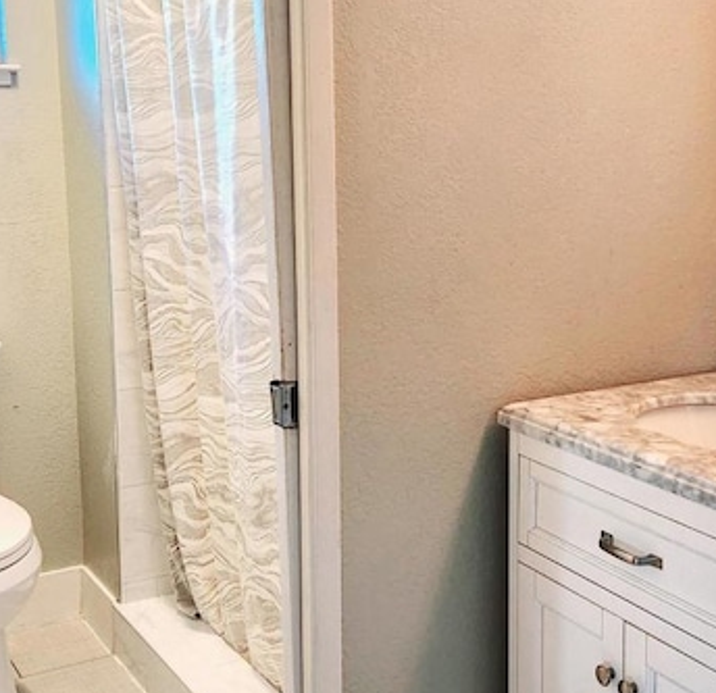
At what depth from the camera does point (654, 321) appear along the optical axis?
1906 millimetres

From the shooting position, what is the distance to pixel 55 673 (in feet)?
9.08

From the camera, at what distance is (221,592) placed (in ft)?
8.48

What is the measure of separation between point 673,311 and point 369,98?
2.41 ft

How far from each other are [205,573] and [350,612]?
1001 millimetres

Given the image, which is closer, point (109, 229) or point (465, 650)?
point (465, 650)

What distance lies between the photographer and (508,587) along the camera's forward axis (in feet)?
5.93

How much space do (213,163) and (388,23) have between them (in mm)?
814

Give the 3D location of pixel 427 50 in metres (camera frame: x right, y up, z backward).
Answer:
(0.11, 0.46, -1.61)

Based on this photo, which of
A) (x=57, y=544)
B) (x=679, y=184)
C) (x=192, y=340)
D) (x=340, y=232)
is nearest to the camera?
(x=340, y=232)

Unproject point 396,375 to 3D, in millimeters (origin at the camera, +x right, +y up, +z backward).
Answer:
(62, -45, -1676)

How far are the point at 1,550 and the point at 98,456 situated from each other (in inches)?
23.1

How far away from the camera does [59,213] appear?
9.58ft

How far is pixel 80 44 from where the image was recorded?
8.79 feet

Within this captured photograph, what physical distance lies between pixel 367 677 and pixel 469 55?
3.31 feet

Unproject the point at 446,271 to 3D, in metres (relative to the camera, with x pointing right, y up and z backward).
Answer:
(0.14, 0.12, -1.68)

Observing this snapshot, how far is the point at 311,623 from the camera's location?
5.54ft

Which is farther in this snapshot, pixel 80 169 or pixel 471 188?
pixel 80 169

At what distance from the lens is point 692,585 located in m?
1.40

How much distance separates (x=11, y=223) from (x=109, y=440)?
628 millimetres

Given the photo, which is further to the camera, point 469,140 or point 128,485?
point 128,485

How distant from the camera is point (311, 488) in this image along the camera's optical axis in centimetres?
165

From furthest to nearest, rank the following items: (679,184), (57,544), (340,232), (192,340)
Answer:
(57,544), (192,340), (679,184), (340,232)
